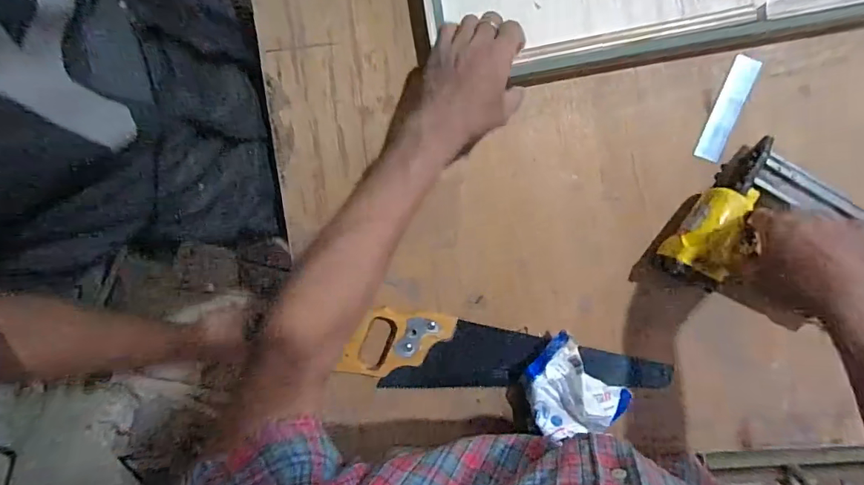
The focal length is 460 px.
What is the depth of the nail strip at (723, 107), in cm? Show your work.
Endpoints: (751, 57), (704, 159)
Real span: about 12.6 cm
Span in pixels = sqrt((751 - 704)^2 + (159 - 57)^2) = 112 px
Distance = focal length * real span / span in pixels = 460 * 12.6 / 112 = 51.8 cm
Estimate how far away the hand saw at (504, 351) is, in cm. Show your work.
Endpoints: (339, 365), (672, 367)
Real span: about 40.6 cm
Span in pixels = sqrt((672 - 339)^2 + (367 - 365)^2) = 333 px
Distance = focal length * real span / span in pixels = 460 * 40.6 / 333 = 56.1 cm
